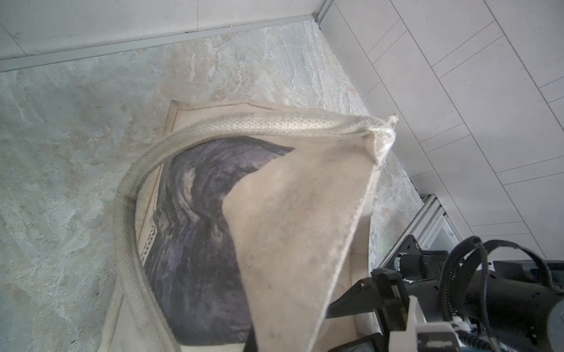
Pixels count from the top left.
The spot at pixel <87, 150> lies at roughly 33 centimetres from the camera.
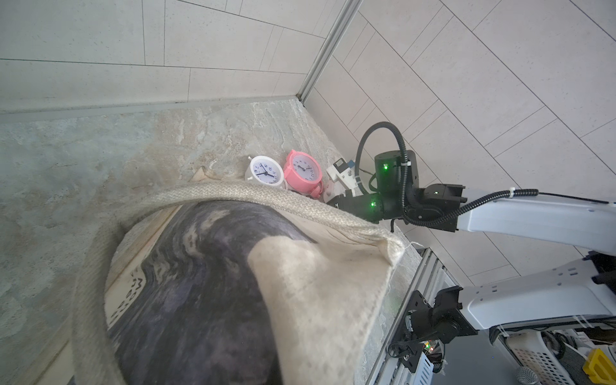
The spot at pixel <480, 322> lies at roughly 41 centimetres from the camera.
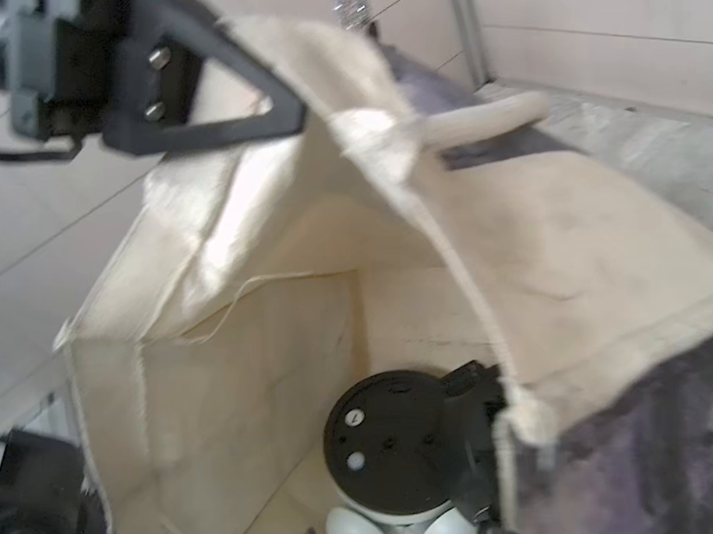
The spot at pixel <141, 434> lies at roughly 26 centimetres from the camera.
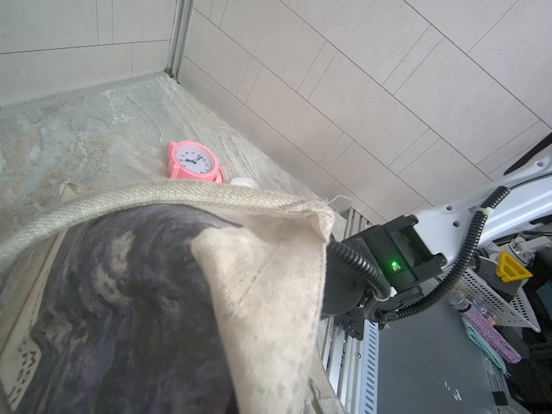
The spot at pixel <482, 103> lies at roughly 55 centimetres from the camera.
